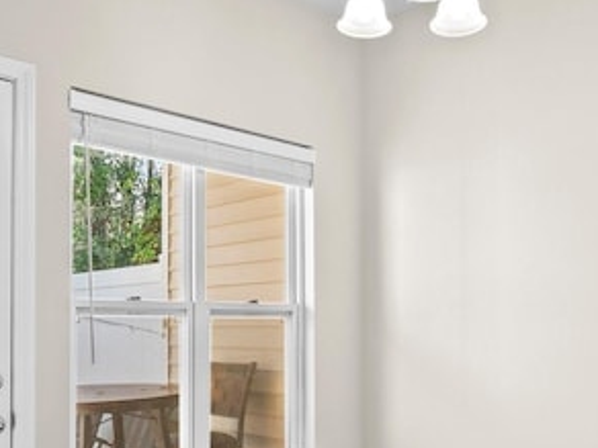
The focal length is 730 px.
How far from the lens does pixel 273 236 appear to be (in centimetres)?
332

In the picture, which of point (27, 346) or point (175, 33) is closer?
point (27, 346)

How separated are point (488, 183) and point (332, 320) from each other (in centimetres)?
94

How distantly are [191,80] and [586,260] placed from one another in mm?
1672

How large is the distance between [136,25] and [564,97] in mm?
1635

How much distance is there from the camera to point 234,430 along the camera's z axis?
121 inches

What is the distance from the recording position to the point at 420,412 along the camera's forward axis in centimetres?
322

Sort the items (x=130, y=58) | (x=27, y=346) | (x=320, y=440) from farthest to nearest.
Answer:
(x=320, y=440) → (x=130, y=58) → (x=27, y=346)

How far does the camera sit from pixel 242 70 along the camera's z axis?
316cm

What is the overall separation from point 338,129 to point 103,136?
1.25 meters

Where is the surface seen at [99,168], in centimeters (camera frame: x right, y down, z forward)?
(-72, -19, 272)

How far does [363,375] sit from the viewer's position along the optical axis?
3503 millimetres

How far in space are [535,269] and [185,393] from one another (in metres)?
1.49

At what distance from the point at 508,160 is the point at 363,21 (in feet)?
3.57

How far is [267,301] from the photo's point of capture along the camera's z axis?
3.24m

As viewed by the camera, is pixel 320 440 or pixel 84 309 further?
pixel 320 440

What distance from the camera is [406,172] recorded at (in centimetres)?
341

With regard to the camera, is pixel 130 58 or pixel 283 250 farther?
pixel 283 250

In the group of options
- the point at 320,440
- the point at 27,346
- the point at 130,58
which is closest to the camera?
the point at 27,346

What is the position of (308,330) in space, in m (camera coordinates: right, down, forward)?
(0.04, 0.49, 3.31)

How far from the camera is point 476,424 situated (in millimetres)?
3011

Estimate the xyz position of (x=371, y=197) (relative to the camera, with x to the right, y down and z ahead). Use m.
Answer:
(0.35, -0.12, 3.56)

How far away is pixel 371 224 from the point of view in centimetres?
355
